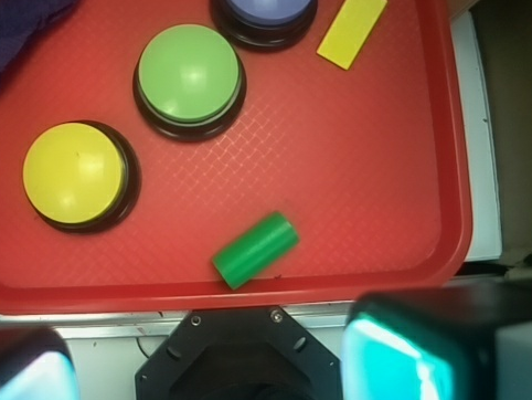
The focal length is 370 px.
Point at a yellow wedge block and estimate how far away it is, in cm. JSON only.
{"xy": [352, 24], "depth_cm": 27.7}
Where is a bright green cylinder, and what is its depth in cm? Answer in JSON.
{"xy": [255, 248], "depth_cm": 25.6}
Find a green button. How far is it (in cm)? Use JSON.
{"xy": [190, 74], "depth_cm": 25.1}
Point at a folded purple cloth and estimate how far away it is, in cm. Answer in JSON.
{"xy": [14, 24], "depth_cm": 26.7}
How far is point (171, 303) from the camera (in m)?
0.264
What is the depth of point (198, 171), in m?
0.282
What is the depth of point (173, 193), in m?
0.281
